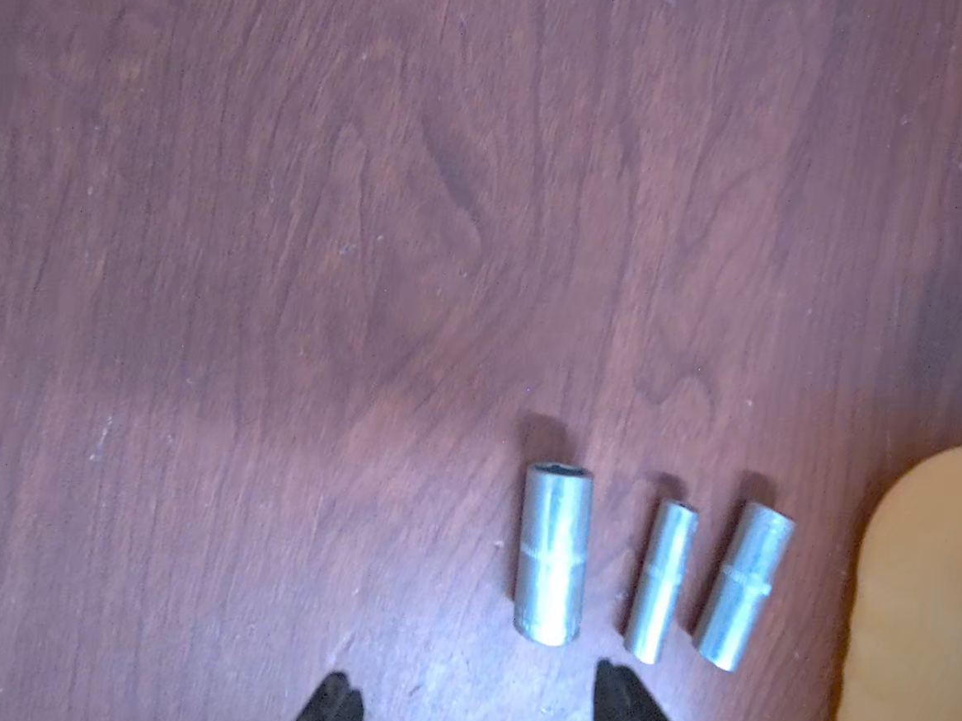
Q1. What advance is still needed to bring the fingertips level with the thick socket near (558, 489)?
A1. That'd be 6.3 cm.

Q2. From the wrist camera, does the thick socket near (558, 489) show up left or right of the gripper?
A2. My answer: right.

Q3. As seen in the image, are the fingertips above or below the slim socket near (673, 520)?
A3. In the image, the fingertips are below the slim socket near (673, 520).

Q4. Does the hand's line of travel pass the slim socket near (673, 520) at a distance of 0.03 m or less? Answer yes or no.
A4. No.

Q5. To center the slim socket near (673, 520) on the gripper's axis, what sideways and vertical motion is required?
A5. Move the gripper 5.7 cm right and 2.9 cm down.

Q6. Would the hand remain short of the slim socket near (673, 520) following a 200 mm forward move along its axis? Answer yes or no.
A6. No.

